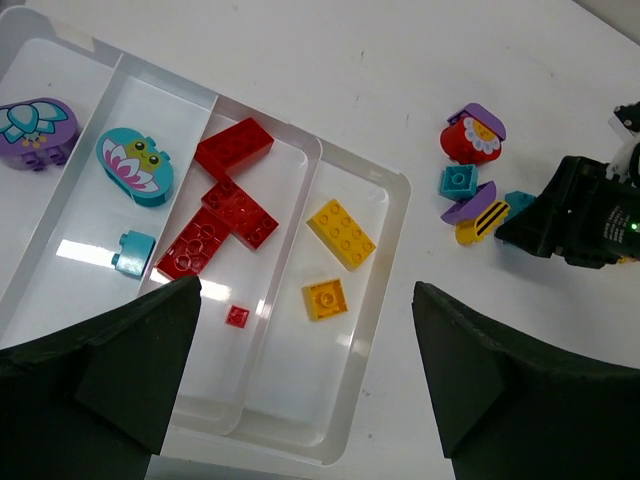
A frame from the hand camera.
[request] Need to know the nearer one: the purple lego seen at <36, 131> or the white tray seen at <390, 259>.
(A) the purple lego
(B) the white tray
[reply] A
[request] Which of point <392, 15> and point <285, 375> is the camera farther from?
(A) point <285, 375>
(B) point <392, 15>
[reply] B
[request] Camera-wise, point <526, 214> or point <346, 445>, which is closer?
(A) point <526, 214>
(B) point <346, 445>
[reply] B
[request] Need depth of point <357, 266> from the camera.
(A) 58.1 centimeters
(B) 90.5 centimeters
(C) 141.0 centimeters
(D) 37.3 centimeters
[reply] D
[request] So is point <424, 202> further from the camera than 30 centimeters, would you say?
(A) Yes
(B) No
[reply] A
